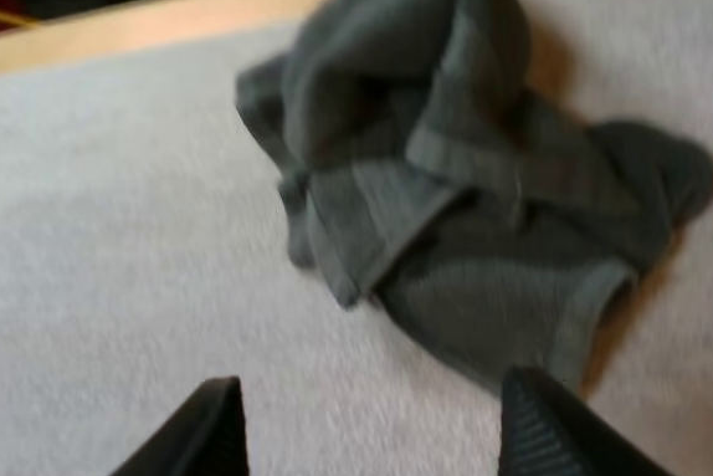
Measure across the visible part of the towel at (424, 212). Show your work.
Actual size ≈ 15.3 cm
Edge pixels: (343, 305), (532, 91)
Size in the image = √((532 − 343)² + (305 − 91)²) = 286 px
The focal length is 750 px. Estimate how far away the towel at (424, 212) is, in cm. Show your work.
Depth = focal length × actual size ÷ size in the image = 750 × 15.3 ÷ 286 = 40.1 cm
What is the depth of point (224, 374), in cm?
44.6
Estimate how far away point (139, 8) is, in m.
0.675
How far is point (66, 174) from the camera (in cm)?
60.1
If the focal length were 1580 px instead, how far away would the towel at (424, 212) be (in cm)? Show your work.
Depth = focal length × actual size ÷ size in the image = 1580 × 15.3 ÷ 286 = 84.5 cm
